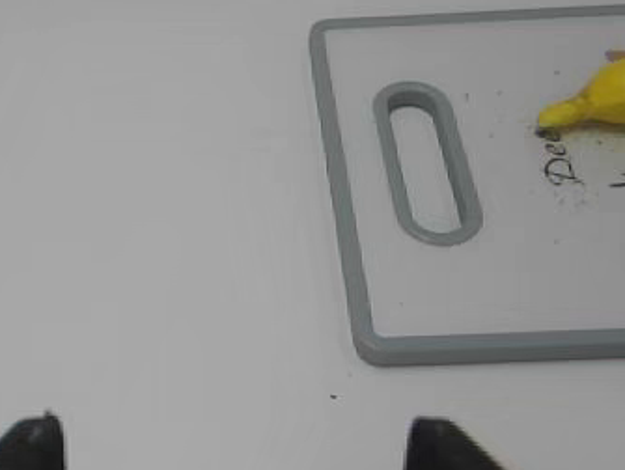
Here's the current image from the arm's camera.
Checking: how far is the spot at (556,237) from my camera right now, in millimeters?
436 millimeters.
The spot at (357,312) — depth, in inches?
15.8 inches.
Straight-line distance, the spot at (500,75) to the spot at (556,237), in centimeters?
11.4 centimeters.
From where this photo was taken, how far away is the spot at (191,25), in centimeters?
53.5 centimeters.
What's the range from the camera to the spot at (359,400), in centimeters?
38.0 centimeters.
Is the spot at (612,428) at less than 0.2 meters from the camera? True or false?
False.
